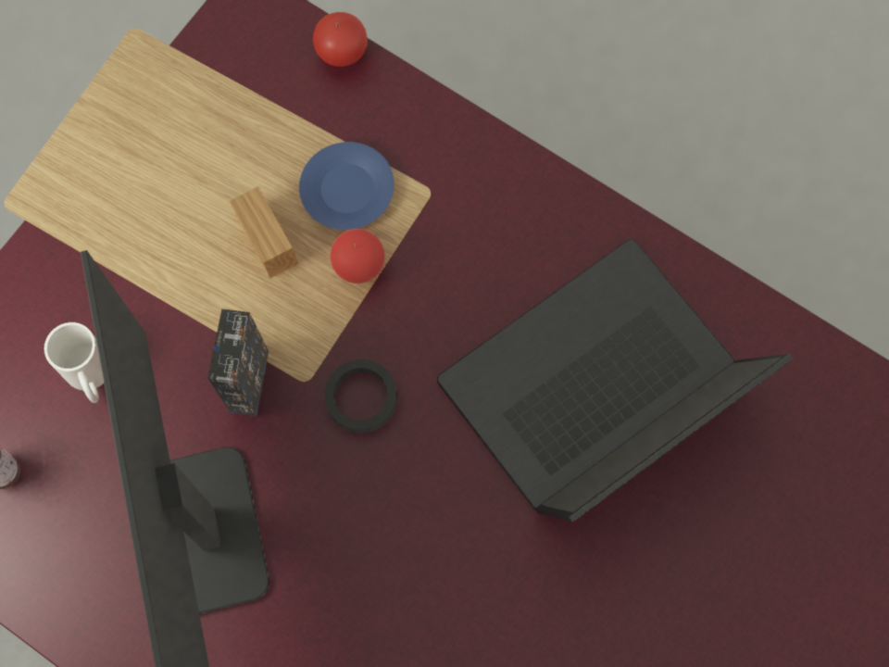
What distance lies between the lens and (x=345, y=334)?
2.31m

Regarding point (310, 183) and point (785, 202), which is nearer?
point (310, 183)

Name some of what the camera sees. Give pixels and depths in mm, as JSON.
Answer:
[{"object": "laptop", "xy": [597, 383], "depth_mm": 2261}, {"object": "box", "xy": [238, 362], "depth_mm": 2121}]

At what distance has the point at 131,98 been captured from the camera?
2442mm

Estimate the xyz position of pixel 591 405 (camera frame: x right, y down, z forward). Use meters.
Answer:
(0.205, 0.100, 2.251)

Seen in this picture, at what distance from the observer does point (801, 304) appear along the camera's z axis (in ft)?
10.18

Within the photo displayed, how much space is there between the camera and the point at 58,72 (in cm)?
332.3

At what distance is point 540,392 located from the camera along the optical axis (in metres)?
2.26

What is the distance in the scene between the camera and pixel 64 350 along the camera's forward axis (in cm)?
229.3

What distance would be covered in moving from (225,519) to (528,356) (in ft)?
1.57

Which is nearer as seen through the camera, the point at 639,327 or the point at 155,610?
the point at 155,610

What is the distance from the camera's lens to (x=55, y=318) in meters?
2.34

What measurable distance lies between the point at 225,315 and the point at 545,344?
458 millimetres

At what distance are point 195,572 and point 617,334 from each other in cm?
67.3

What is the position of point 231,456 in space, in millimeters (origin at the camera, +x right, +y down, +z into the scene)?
(-298, 171, 2254)

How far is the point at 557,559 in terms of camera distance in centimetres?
220.0

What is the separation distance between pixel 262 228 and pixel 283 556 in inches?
18.28

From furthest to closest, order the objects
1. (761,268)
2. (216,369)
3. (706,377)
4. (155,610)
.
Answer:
(761,268) > (706,377) > (216,369) > (155,610)
